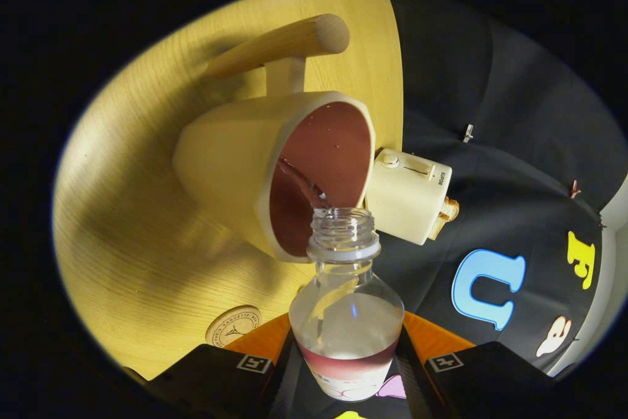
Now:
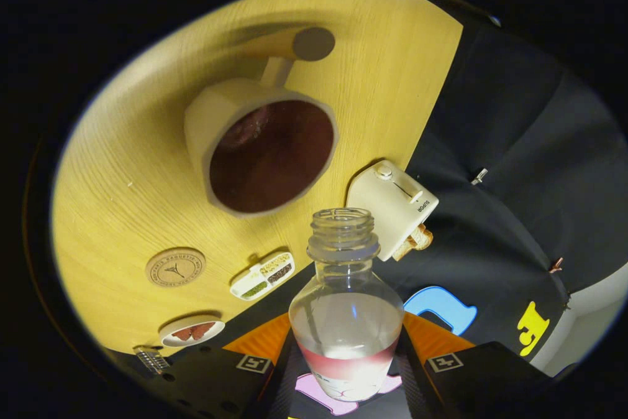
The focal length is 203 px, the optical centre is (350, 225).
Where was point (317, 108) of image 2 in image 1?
[350, 106]
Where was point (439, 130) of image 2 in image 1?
[409, 103]
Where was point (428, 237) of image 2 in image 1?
[454, 206]
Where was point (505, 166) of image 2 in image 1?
[486, 116]
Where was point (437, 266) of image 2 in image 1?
[469, 230]
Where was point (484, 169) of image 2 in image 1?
[469, 125]
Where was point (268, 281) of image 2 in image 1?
hidden
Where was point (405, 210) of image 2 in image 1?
[427, 188]
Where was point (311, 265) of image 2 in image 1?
hidden
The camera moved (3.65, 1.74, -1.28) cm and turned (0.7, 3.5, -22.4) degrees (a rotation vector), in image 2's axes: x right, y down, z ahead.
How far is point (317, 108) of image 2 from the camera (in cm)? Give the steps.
Same point in image 1: (350, 106)
Lens distortion: too large to triangulate
Depth by eye ≈ 9.1 cm
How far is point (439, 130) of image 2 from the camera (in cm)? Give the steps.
Same point in image 1: (409, 103)
Lens distortion: too large to triangulate
Depth by eye ≈ 85.5 cm
